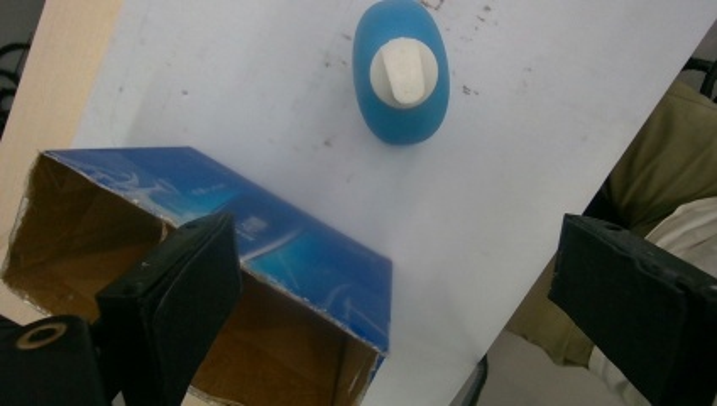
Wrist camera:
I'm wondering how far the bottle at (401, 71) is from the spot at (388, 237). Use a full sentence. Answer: A string stretched from the spot at (388, 237) to the bottle at (401, 71) would measure 9.3 inches.
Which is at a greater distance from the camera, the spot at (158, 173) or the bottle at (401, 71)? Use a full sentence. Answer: Between the spot at (158, 173) and the bottle at (401, 71), the object deeper in the scene is the spot at (158, 173).
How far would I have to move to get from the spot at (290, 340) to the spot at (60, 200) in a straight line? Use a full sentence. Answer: The distance of the spot at (290, 340) from the spot at (60, 200) is about 8.4 inches.
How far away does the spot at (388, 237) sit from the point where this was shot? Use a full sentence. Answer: The camera sees the spot at (388, 237) at a depth of 15.2 inches.
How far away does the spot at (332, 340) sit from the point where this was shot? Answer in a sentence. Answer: The distance between the camera and the spot at (332, 340) comes out to 14.7 inches.
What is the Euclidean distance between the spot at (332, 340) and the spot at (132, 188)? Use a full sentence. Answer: The segment joining the spot at (332, 340) and the spot at (132, 188) has a length of 9.3 inches.
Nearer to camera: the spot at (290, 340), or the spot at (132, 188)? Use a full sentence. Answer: In the depth comparison of the spot at (290, 340) and the spot at (132, 188), the closer one is the spot at (132, 188).
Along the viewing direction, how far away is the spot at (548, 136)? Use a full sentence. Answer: The estimated depth of the spot at (548, 136) from the camera is 14.0 inches.
